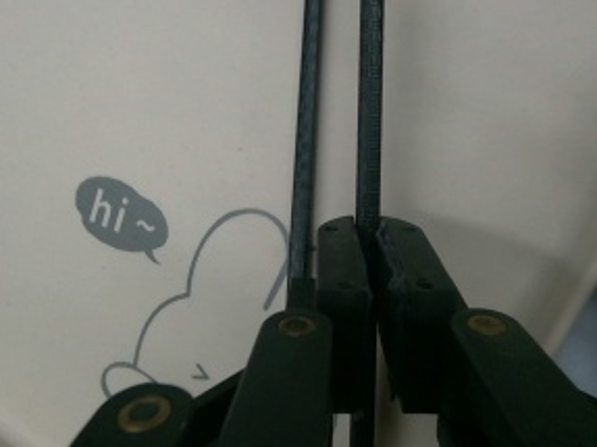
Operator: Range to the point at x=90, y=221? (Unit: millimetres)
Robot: Looks like 136 millimetres.
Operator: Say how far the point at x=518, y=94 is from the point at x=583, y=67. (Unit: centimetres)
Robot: I get 1.5 centimetres.
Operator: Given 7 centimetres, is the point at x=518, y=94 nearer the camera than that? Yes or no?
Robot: No
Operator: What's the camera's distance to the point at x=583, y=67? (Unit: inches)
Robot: That's 3.8 inches.
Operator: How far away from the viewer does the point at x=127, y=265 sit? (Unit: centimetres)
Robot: 13.2 centimetres from the camera.
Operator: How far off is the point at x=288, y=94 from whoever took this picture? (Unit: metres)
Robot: About 0.118 metres from the camera.
